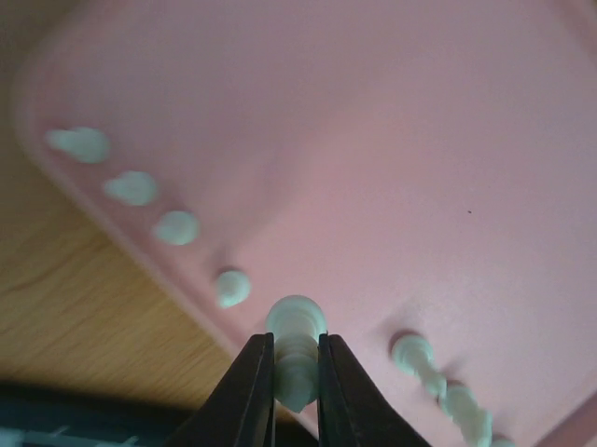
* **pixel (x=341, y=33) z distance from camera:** 164 mm
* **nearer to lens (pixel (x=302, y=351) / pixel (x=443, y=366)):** pixel (x=302, y=351)
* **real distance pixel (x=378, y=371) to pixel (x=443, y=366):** 33 mm
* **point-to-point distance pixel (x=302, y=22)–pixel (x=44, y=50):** 115 mm
